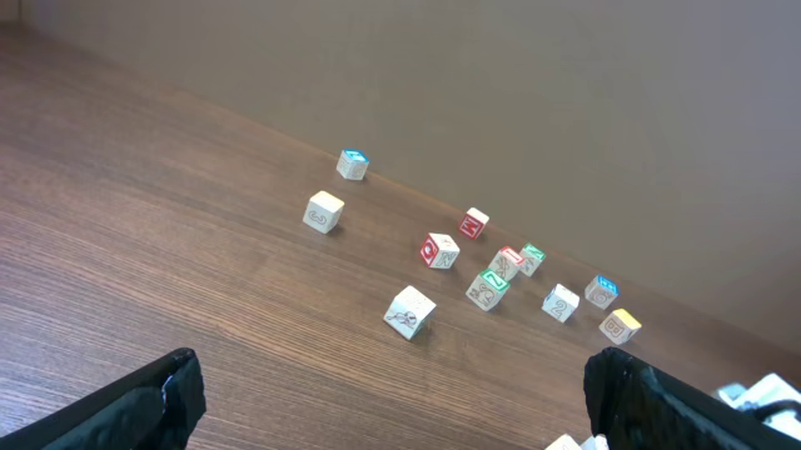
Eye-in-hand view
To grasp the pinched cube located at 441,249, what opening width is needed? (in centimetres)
Around 4.3 cm.
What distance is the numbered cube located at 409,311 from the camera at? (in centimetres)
Around 34.4 cm.
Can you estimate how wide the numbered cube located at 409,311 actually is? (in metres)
Around 0.032 m.
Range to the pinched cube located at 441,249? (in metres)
Around 0.451 m.
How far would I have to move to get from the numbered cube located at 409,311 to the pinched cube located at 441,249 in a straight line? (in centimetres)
Around 12.2 cm.
